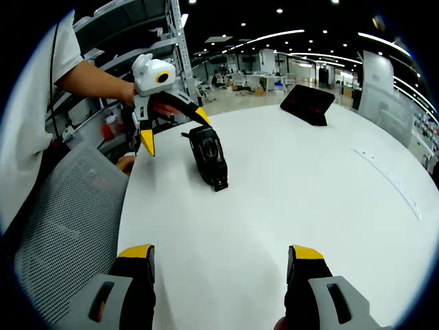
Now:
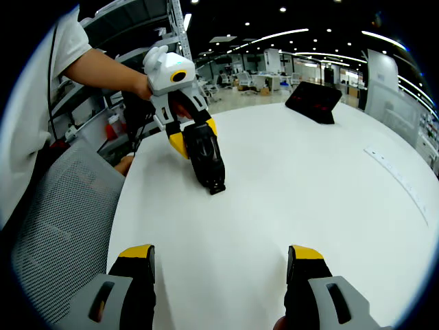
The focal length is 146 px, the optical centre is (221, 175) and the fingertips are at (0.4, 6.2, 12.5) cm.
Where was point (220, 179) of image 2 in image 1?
[223, 178]
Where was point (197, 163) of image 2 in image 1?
[203, 163]
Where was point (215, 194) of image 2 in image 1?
[218, 191]
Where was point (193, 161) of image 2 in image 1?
[198, 161]
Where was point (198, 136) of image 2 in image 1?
[204, 139]
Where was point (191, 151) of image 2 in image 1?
[197, 152]
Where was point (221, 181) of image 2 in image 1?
[224, 180]
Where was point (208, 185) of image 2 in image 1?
[212, 183]
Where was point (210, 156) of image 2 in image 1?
[215, 157]
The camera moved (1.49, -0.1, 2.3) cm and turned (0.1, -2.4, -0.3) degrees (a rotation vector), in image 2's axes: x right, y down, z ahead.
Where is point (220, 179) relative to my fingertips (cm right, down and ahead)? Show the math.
Match in image 1: (223, 178)
Lens distortion: small
Corrected for the turn = (223, 178) rotated by (-0.1, 2.4, 0.3) degrees = (229, 178)
Parallax in x = 229 - 220 = 9 px, too small to triangulate
Depth ~ 21.5 cm
Right of the camera = (x - centre x) * depth / focal length = (220 - 221) * 21.5 / 146 = -0.1 cm
Down from the camera = (y - centre y) * depth / focal length = (179 - 175) * 21.5 / 146 = 0.6 cm
Offset = (right, down, depth) - fingertips = (-0.1, 0.6, 21.5) - (0.4, 6.2, 12.5) = (-0.5, -5.6, 9.0) cm
Between the fingers? no
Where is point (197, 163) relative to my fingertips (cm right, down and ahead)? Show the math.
Match in image 1: (203, 163)
Lens distortion: small
Corrected for the turn = (203, 163) rotated by (-0.1, 2.4, 0.3) degrees = (209, 163)
Parallax in x = 209 - 197 = 12 px
Pixels from centre = 209 - 221 = -12 px
Depth = (focal length * move right - pixels from centre * move ahead) / parallax = (146 * 1.49 - (-12) * 2.3) / 12 = (217.54 - (-27.6)) / 12 = 245.14 / 12 = 20.4 cm
Right of the camera = (x - centre x) * depth / focal length = (197 - 221) * 20.4 / 146 = -3.4 cm
Down from the camera = (y - centre y) * depth / focal length = (163 - 175) * 20.4 / 146 = -1.7 cm
Offset = (right, down, depth) - fingertips = (-3.4, -1.7, 20.4) - (0.4, 6.2, 12.5) = (-3.8, -7.9, 7.9) cm
Between the fingers? no
